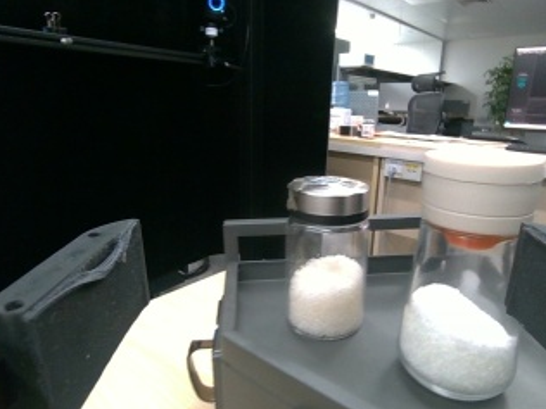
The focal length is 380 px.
Kindly provide the distance between the brushed steel lid near 329,201 and the surface at 44,47. (Unit: cm) Answer in JSON.
Answer:
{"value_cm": 115.6}
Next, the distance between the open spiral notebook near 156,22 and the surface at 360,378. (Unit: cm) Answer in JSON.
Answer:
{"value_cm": null}
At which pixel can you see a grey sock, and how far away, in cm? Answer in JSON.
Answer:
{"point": null, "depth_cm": null}
